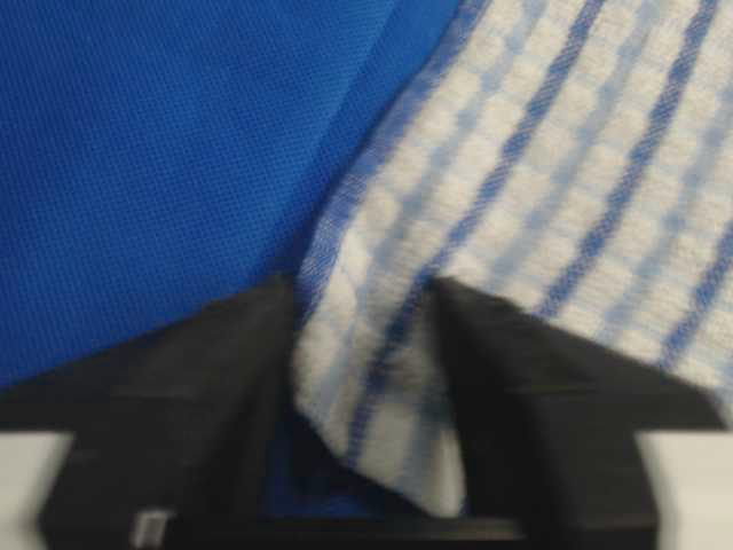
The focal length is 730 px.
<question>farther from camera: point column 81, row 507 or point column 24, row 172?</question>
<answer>Point column 24, row 172.</answer>
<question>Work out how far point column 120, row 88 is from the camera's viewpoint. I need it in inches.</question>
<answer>~6.1 inches.</answer>
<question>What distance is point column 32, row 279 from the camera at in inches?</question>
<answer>~5.8 inches.</answer>
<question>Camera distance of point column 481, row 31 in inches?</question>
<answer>~6.3 inches.</answer>
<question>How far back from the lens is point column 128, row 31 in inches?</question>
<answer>~6.2 inches.</answer>
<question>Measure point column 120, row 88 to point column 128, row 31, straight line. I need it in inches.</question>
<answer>~0.5 inches.</answer>
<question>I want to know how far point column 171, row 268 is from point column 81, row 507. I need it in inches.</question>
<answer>~2.9 inches.</answer>
